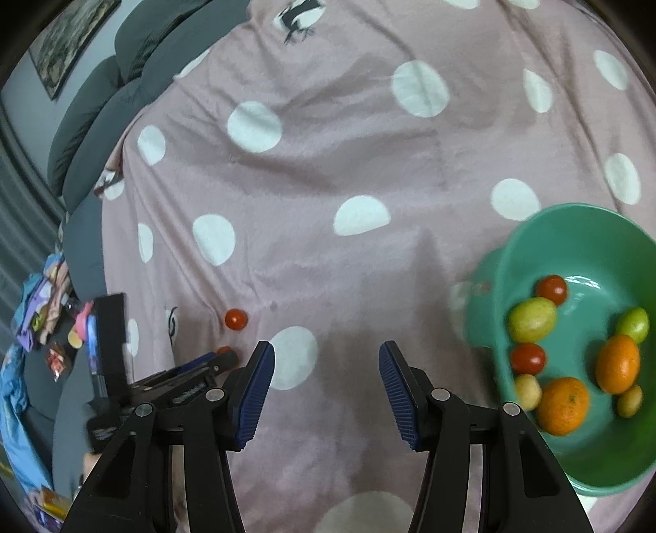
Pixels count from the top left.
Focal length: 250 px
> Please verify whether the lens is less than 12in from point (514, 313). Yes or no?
yes
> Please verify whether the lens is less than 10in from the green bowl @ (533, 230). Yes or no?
yes
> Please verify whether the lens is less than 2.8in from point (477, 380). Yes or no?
no
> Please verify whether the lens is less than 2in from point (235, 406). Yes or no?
no
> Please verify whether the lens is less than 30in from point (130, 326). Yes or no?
yes
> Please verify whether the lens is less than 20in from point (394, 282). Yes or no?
yes
